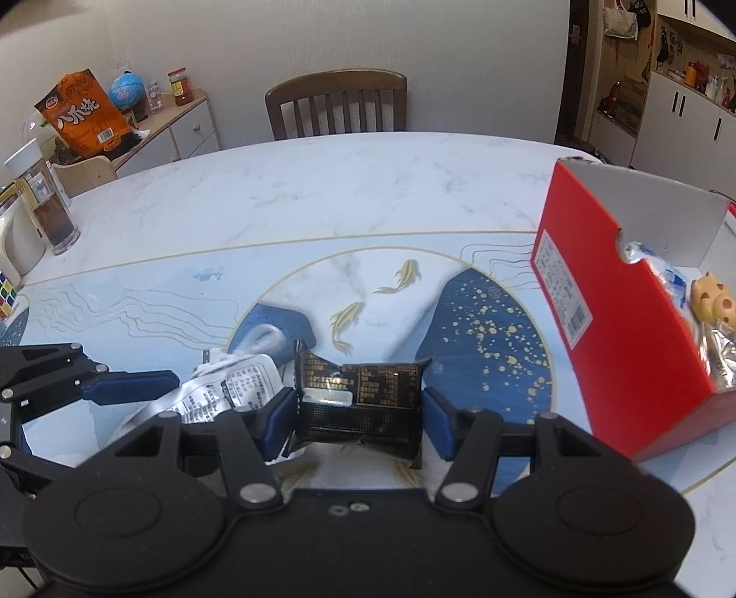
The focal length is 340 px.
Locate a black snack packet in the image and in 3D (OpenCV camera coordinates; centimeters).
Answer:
(361, 400), at (0.0, 3.5, 13.6)

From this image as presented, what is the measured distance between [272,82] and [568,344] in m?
1.18

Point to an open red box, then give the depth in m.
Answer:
(612, 322), 0.171 m

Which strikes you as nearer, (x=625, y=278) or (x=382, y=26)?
(x=625, y=278)

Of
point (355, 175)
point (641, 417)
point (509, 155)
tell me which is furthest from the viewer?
point (509, 155)

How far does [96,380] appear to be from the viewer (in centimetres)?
14.0

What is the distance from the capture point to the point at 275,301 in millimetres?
288

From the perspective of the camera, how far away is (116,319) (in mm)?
291

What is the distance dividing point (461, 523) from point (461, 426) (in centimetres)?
5.1

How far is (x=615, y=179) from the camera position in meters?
0.22

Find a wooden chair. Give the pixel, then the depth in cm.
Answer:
(337, 84), 91.0 cm

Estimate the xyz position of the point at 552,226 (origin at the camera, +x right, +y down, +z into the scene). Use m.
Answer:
(0.157, -0.072, 0.242)

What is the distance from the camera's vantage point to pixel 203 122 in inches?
37.60

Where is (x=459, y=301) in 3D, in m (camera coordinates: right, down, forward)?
(0.081, -0.011, 0.274)

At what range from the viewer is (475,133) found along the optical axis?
1082mm

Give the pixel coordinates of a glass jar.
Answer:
(46, 207)

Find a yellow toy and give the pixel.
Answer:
(710, 301)

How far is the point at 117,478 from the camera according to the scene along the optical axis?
4.9 centimetres

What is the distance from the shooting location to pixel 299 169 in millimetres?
455

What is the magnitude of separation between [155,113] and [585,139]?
3.14 meters

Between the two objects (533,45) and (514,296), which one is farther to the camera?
(533,45)

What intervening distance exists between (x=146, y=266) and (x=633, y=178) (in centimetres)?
51.5
